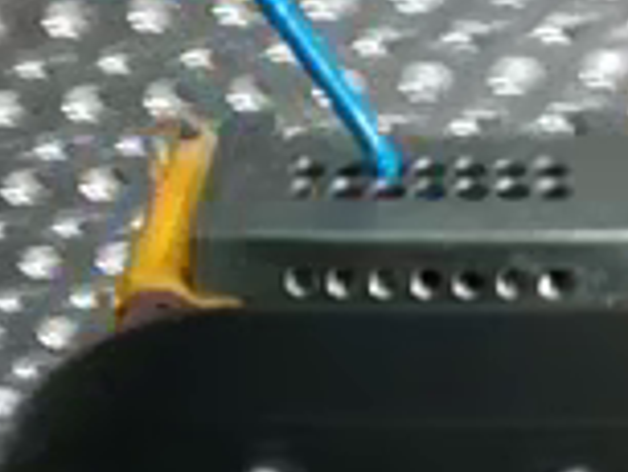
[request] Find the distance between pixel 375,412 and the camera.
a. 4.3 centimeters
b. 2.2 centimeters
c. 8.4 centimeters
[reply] c
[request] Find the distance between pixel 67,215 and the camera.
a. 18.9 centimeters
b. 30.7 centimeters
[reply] b
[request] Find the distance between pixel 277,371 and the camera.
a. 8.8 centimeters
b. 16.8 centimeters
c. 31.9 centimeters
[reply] a
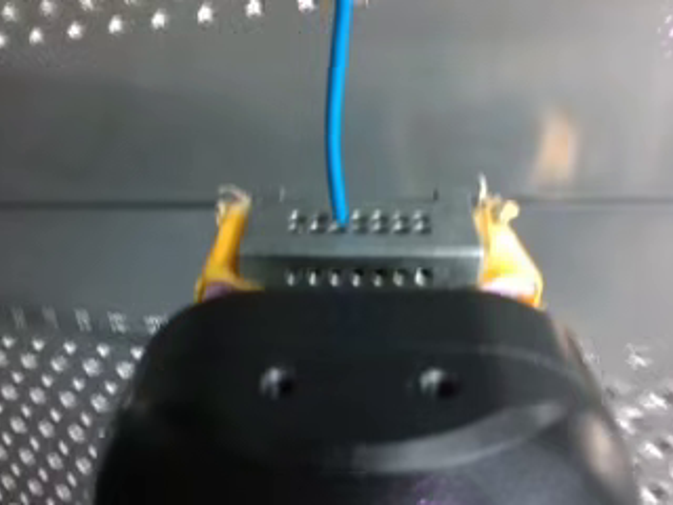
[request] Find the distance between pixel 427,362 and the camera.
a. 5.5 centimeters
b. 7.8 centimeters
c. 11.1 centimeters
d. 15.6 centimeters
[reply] b
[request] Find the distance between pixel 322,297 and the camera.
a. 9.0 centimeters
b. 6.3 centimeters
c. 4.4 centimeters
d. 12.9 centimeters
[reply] a
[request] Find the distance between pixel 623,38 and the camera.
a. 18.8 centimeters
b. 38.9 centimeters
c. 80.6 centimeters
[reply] a
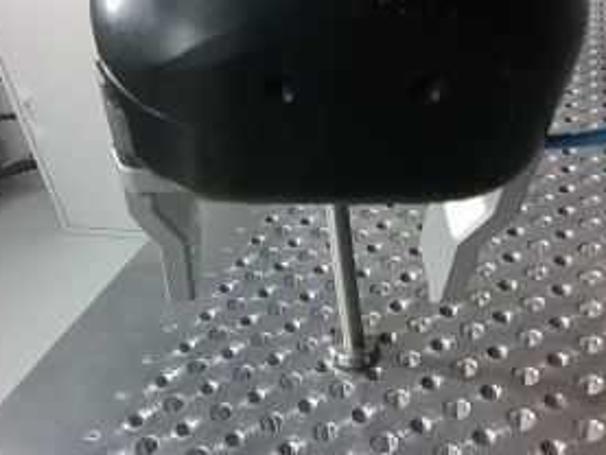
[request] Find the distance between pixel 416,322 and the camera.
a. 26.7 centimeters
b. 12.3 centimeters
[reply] a
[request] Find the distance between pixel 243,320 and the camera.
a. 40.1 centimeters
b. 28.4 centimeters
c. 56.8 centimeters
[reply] b
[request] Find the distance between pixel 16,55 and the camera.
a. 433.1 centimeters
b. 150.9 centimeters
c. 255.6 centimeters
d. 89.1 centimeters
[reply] b
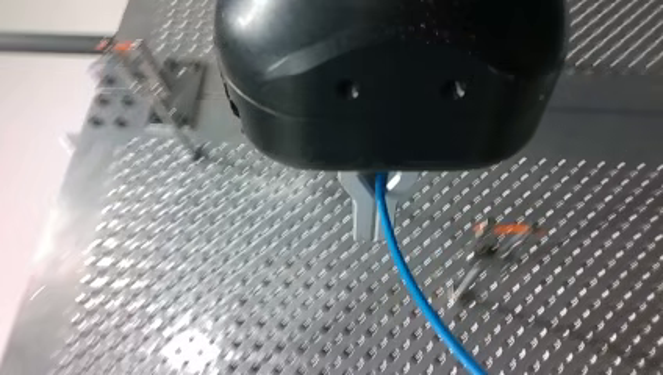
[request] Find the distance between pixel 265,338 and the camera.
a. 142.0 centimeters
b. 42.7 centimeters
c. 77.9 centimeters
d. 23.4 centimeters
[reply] b
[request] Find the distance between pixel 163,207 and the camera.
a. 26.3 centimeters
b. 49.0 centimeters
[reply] b
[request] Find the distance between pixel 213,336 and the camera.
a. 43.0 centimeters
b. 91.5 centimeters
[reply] a
